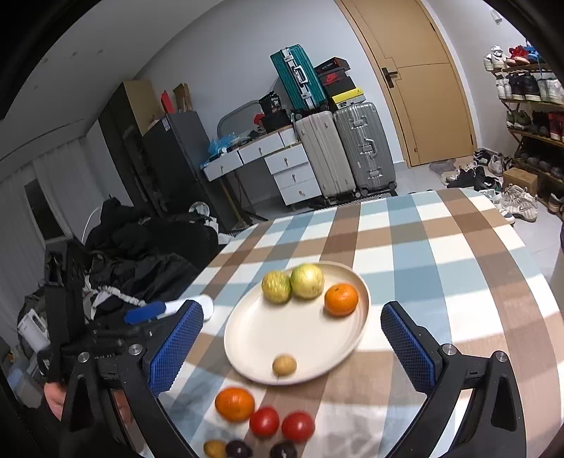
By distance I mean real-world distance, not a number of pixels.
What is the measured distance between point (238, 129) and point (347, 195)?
147.0 cm

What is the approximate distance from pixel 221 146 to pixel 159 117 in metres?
1.20

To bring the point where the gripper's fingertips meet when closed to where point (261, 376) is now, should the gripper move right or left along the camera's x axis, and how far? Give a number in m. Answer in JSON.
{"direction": "left", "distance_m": 0.038}

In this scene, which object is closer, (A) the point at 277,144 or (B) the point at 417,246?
(B) the point at 417,246

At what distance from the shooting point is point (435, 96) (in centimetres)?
158.3

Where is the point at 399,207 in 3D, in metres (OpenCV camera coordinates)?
(0.258, -0.087, 0.471)

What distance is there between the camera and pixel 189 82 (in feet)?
6.43

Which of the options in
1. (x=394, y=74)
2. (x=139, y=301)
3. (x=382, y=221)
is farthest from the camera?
(x=394, y=74)

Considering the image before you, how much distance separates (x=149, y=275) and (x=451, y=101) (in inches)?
119.55

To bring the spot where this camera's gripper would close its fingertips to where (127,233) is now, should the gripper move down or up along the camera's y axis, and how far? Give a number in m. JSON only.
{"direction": "up", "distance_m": 0.080}

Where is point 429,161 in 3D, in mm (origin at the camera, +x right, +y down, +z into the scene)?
(1606, -962, 2041)

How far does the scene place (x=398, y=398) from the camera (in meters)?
0.16

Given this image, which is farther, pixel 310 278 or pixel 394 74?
pixel 394 74

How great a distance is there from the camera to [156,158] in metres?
2.06

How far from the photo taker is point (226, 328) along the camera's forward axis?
0.30 meters

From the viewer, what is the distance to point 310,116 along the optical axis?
1619mm

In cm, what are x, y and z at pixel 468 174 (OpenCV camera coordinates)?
(142.5, -56.1, 125.4)

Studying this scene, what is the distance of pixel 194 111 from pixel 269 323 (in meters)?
2.80

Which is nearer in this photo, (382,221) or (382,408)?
(382,408)

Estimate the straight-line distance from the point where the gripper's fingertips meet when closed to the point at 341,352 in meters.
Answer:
0.15

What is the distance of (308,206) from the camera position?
214.1cm

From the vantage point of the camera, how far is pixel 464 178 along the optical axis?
1.28 meters

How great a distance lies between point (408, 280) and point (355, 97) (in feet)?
6.19

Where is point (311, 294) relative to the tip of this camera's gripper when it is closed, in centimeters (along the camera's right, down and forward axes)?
(2.8, 3.9, 19.1)

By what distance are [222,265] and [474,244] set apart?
584mm

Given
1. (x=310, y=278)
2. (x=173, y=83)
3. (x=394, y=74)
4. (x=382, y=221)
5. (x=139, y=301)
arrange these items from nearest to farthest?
(x=310, y=278) → (x=382, y=221) → (x=139, y=301) → (x=394, y=74) → (x=173, y=83)

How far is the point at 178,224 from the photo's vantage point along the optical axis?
0.93 metres
